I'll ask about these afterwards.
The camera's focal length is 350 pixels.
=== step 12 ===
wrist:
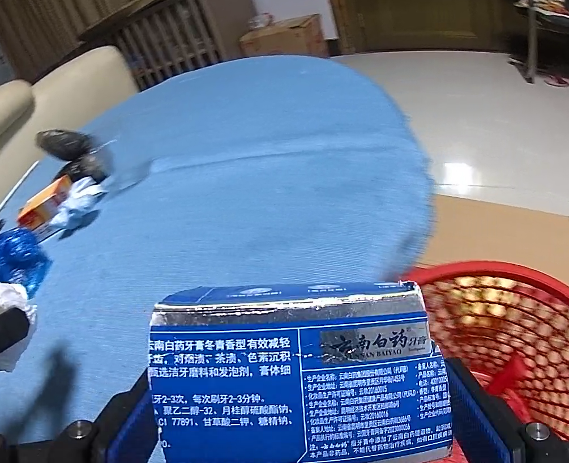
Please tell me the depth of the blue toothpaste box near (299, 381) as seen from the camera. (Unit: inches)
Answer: 3.5 in
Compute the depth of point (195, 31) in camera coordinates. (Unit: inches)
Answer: 73.9 in
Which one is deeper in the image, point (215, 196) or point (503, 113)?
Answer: point (503, 113)
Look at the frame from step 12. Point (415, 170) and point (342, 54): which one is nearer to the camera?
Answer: point (415, 170)
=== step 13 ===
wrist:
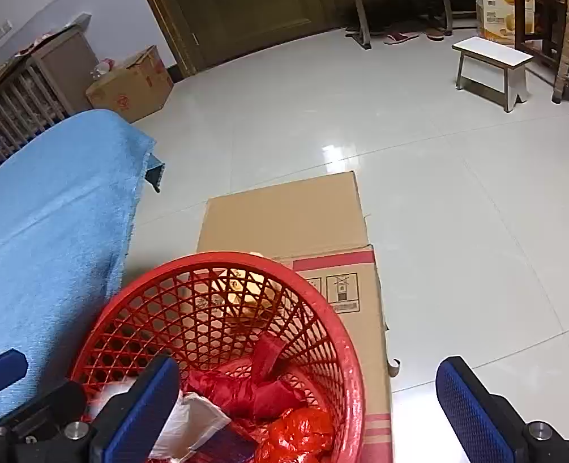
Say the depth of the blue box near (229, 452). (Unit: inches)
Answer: 10.2 in
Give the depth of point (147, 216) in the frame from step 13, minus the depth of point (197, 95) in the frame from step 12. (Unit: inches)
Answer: 31.1 in
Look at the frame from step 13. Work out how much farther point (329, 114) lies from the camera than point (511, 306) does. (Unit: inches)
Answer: 29.7 in
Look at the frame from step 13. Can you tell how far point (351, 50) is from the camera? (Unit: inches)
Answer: 74.6 in
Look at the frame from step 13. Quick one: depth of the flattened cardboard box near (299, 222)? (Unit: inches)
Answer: 17.5 in
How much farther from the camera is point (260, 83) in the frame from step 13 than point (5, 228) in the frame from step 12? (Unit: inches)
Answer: 55.0 in
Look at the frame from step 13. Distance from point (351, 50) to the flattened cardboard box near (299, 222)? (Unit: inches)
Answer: 73.2 in
